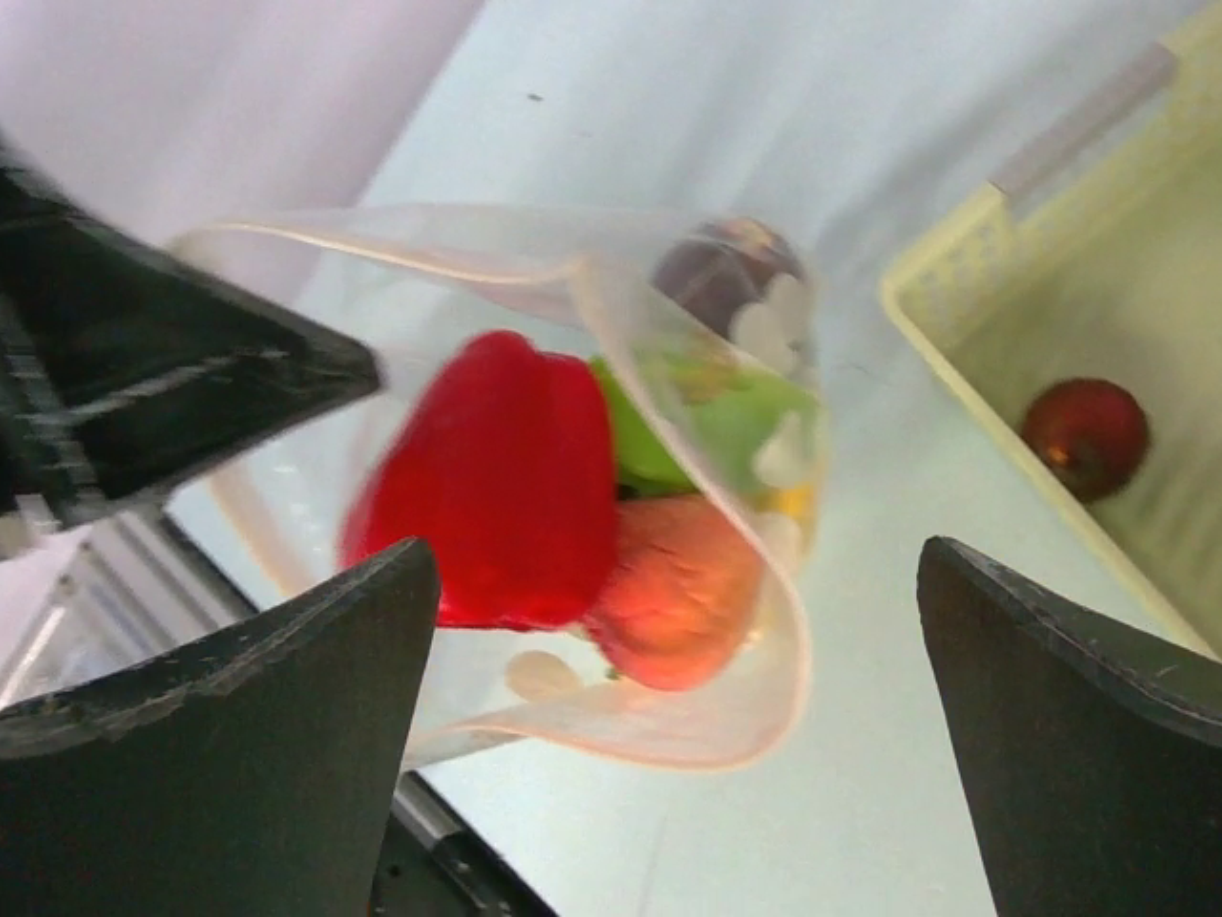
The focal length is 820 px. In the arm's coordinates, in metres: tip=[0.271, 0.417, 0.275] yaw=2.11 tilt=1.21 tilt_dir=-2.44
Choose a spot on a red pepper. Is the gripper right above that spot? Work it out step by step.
Red pepper: pixel (495, 476)
Going straight down, the gripper lands at: (898, 650)
Error right in the picture ≈ -0.071 m
Error up in the picture ≈ 0.034 m
Picture right, in the arm's axes = (cos(yaw), sin(yaw)) = (cos(2.11), sin(2.11)) = (-0.513, 0.858)
Picture up, in the arm's axes = (-sin(yaw), cos(yaw)) = (-0.858, -0.513)
Move = error right × picture right + error up × picture up = -0.071 × (-0.513, 0.858) + 0.034 × (-0.858, -0.513) = (0.007, -0.078) m
Target = tip + move = (0.271, 0.417) + (0.007, -0.078) = (0.278, 0.339) m
Length of the move = √(0.007² + (-0.078)²) = 0.078 m
Lined up (within 0.02 m)? 0.078 ≥ 0.02, so no
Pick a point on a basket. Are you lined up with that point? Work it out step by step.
Basket: pixel (1215, 253)
Going straight down, the gripper lands at: (898, 650)
Error right in the picture ≈ 0.151 m
Error up in the picture ≈ 0.167 m
Picture right, in the arm's axes = (cos(yaw), sin(yaw)) = (cos(2.11), sin(2.11)) = (-0.513, 0.858)
Picture up, in the arm's axes = (-sin(yaw), cos(yaw)) = (-0.858, -0.513)
Move = error right × picture right + error up × picture up = 0.151 × (-0.513, 0.858) + 0.167 × (-0.858, -0.513) = (-0.221, 0.044) m
Target = tip + move = (0.271, 0.417) + (-0.221, 0.044) = (0.050, 0.461) m
Length of the move = √((-0.221)² + 0.044²) = 0.225 m
Lined up (within 0.02 m)? 0.225 ≥ 0.02, so no
